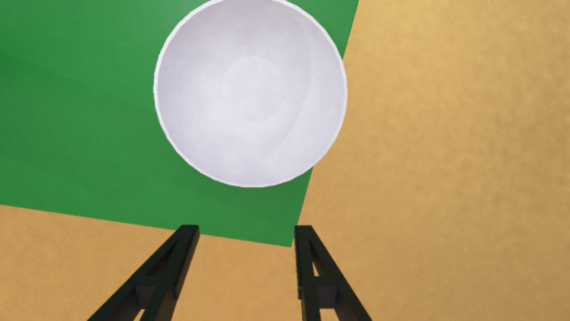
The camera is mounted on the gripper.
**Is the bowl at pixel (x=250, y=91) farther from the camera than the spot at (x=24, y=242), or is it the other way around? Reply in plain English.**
The spot at (x=24, y=242), by depth.

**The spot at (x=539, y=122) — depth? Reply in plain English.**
The camera is 1.45 m from the spot at (x=539, y=122).

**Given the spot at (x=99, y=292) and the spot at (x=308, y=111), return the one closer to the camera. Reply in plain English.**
The spot at (x=308, y=111) is closest.

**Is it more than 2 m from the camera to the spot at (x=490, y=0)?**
Nope.

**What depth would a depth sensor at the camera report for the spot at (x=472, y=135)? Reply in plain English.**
Somewhere near 1.45 m.

